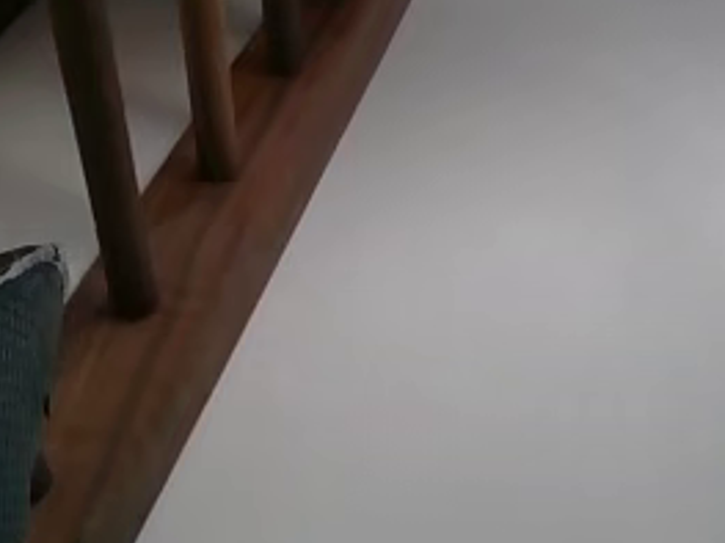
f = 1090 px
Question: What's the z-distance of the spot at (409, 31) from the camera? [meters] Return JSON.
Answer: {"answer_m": 0.279}

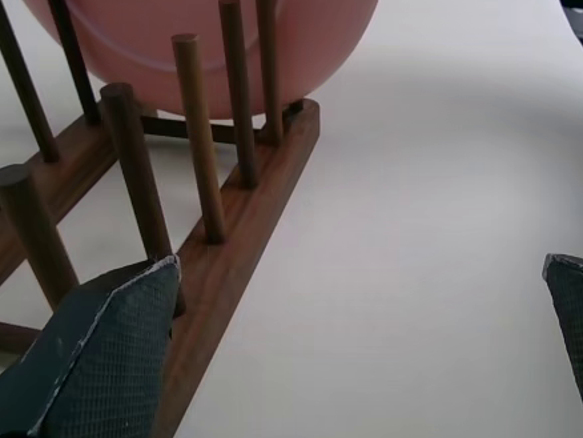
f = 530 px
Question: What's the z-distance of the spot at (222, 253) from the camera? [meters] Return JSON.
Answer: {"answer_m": 0.192}

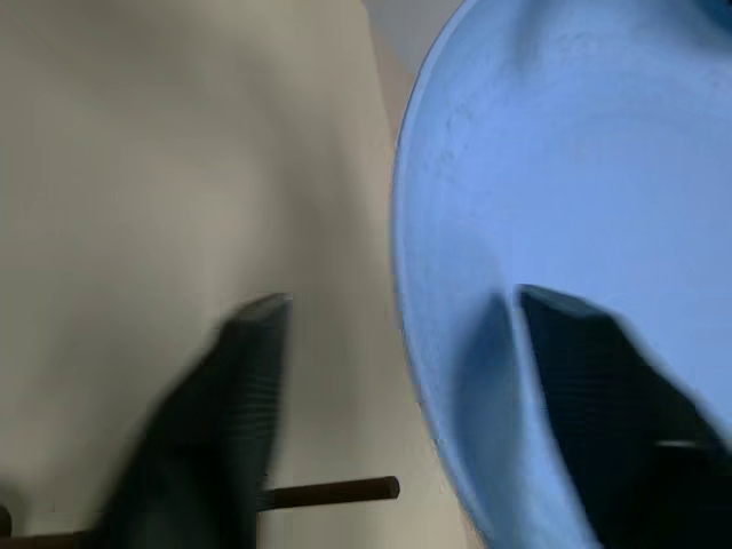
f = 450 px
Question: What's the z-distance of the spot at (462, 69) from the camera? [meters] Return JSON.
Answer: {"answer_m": 0.109}

